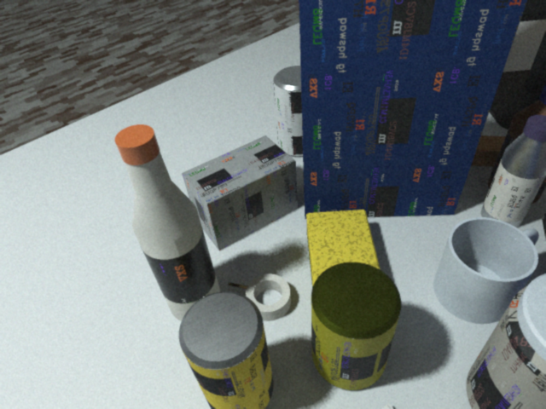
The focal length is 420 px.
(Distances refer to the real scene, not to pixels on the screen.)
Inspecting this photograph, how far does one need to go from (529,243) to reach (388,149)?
16.9 centimetres

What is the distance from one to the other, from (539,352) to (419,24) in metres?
0.280

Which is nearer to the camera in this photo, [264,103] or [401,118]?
[401,118]

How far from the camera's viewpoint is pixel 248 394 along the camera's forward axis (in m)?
0.348

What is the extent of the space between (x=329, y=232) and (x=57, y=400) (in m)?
0.331

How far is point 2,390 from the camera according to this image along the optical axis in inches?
16.73

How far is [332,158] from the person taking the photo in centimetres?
48.6

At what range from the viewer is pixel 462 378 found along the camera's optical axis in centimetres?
40.1

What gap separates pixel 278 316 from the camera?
1.498 ft

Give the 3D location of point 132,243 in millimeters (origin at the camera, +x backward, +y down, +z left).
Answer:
(-553, 51, 185)

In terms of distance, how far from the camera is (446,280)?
433 millimetres

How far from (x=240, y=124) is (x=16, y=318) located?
17.14 inches

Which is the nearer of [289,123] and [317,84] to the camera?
[317,84]

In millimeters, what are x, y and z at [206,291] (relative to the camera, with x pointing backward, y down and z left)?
(-440, 92, 69)

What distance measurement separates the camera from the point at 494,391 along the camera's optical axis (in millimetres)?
333

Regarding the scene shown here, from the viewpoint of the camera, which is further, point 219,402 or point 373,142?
point 373,142

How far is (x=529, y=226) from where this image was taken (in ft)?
1.724
